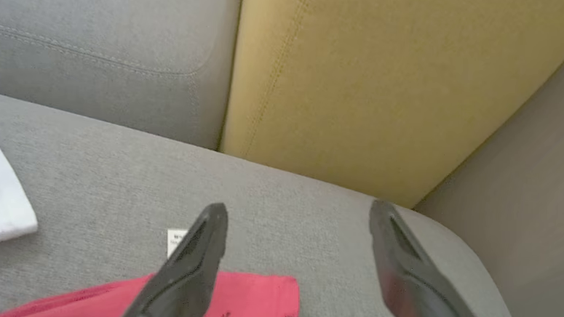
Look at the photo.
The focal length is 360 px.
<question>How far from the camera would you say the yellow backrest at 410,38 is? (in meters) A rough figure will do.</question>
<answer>0.33</answer>
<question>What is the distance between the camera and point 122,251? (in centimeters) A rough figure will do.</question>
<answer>21</answer>
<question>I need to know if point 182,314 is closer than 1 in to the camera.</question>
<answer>No</answer>
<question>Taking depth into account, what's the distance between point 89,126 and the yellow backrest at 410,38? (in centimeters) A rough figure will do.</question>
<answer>29</answer>
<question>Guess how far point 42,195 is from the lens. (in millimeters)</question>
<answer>225</answer>
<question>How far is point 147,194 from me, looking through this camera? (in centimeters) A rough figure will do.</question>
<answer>26</answer>
